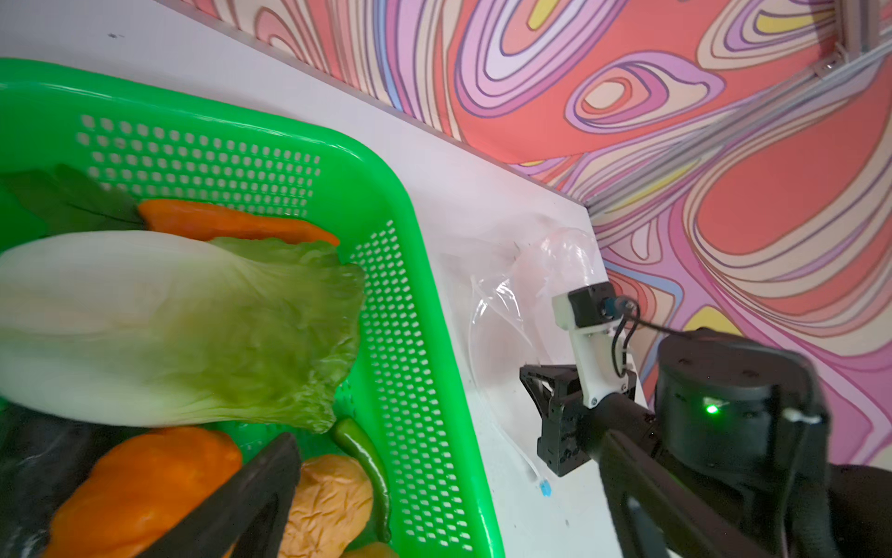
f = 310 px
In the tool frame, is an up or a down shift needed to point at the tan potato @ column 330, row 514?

down

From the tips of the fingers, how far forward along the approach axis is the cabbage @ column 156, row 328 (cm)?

6.6

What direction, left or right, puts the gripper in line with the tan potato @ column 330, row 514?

left

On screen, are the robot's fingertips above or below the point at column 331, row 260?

below

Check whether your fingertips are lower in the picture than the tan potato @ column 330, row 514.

no

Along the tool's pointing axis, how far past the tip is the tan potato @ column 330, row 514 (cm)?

5.1

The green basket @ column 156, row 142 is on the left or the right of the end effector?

left

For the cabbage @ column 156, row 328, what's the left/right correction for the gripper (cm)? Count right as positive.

-14.2

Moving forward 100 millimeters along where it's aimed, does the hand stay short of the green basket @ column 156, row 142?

yes

